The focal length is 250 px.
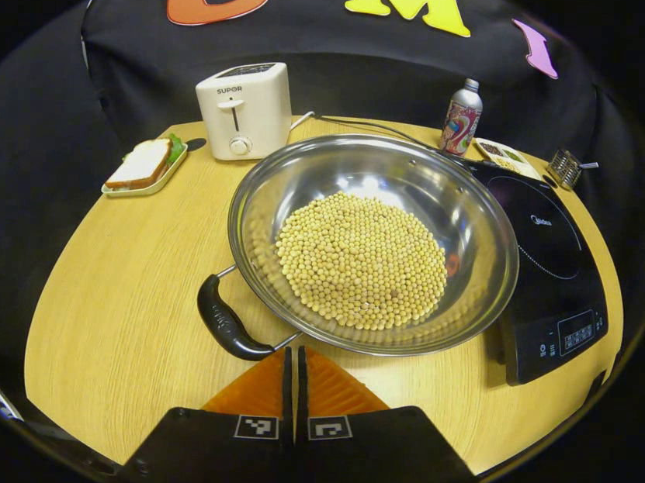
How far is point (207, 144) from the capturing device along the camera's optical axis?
1.322 feet

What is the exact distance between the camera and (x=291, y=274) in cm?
22.3

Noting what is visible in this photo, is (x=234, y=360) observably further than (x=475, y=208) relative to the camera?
No

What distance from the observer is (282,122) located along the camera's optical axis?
1.135 feet

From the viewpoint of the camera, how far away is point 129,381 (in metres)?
0.144

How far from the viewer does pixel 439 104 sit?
515 millimetres

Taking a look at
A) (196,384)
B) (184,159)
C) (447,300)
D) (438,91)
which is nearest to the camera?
(196,384)

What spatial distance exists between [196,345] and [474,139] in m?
0.680

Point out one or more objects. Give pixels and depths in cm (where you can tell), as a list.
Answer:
- black induction cooktop [548,250]
- drink can [461,119]: 34.3 cm
- wire holder [568,169]
- small tray [166,177]: 31.8 cm
- spice dish [505,153]
- white toaster [243,111]: 28.3 cm

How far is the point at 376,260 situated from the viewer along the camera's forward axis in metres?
0.241

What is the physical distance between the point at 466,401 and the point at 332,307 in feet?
0.555

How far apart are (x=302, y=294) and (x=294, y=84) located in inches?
22.78

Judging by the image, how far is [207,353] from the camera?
0.178 metres

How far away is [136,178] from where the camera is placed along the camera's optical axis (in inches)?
11.30

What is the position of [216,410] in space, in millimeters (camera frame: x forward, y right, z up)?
(70, -40, -76)

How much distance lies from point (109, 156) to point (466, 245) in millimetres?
847

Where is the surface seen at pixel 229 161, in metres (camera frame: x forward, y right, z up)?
(0.363, -0.148, 0.149)

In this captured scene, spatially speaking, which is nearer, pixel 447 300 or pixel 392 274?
pixel 447 300
